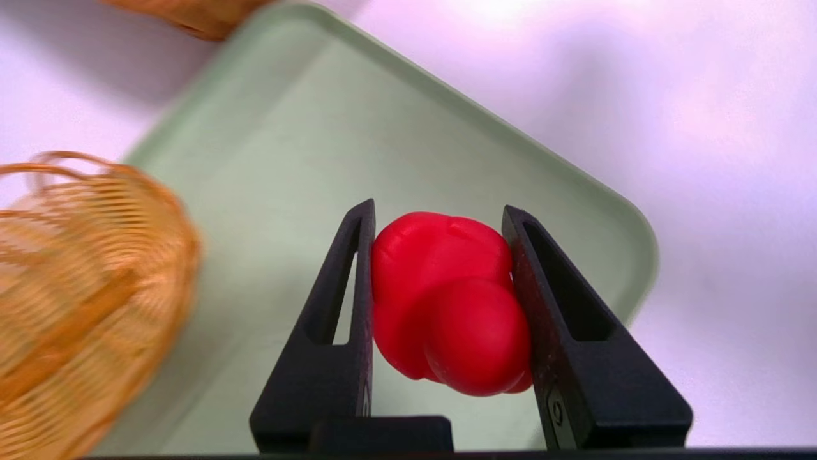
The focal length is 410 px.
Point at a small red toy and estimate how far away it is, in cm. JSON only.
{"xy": [452, 336], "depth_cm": 9.6}
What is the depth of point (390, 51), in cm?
24.5
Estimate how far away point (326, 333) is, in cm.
8.7
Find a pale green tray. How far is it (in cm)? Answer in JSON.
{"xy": [313, 126], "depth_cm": 24.2}
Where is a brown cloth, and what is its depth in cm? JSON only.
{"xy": [208, 18], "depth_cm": 22.9}
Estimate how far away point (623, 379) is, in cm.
7.4
